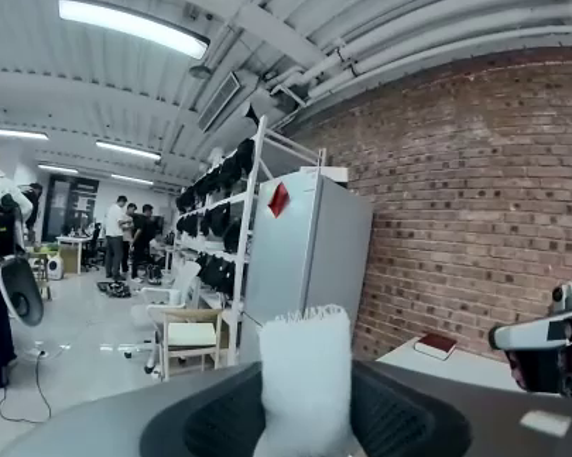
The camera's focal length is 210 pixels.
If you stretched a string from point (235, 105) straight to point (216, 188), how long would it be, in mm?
approx 1106 mm

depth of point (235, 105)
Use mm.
Point (235, 105) sits about 2319 mm away.

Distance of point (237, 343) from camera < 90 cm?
no

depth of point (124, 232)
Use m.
4.055 m.

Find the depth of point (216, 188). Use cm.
I'd estimate 195.7 cm.

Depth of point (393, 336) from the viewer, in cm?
About 107.9 cm from the camera.

